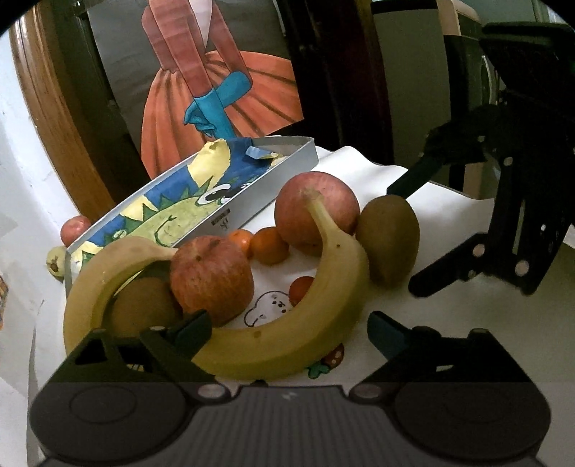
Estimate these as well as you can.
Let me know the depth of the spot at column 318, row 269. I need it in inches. 6.2 inches
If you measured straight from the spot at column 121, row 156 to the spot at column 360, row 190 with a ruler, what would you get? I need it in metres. 0.657 metres
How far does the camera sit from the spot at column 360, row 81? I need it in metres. 0.759 metres
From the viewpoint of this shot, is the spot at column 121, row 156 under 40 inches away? yes
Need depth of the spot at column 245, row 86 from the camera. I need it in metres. 0.733 metres
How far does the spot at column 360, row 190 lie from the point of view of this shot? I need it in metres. 0.292 metres
